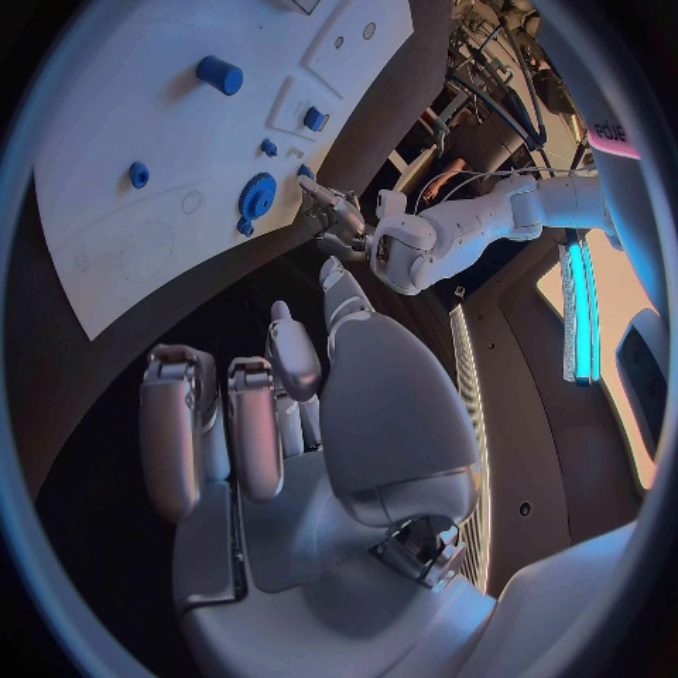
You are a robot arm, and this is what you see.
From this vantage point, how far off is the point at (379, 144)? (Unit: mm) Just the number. 416
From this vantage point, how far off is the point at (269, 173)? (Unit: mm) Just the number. 213
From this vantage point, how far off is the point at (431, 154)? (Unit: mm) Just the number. 1123
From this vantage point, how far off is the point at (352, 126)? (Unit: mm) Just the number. 269
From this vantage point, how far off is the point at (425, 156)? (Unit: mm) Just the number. 1135
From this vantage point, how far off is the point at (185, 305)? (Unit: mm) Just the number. 254
